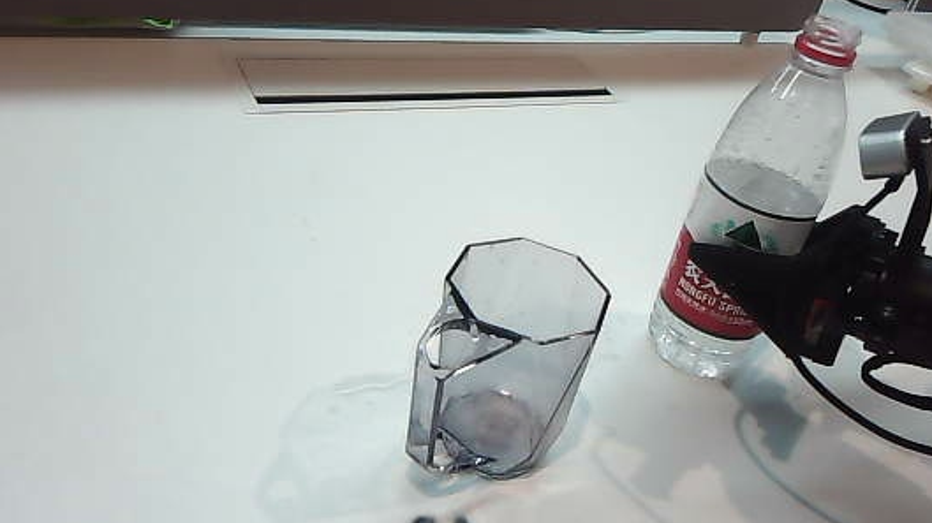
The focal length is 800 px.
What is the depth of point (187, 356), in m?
0.437
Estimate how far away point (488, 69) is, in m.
0.848
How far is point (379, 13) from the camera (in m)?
0.817
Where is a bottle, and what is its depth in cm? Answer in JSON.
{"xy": [754, 201], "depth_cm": 43.2}
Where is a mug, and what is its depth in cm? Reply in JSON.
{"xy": [504, 360], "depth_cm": 35.3}
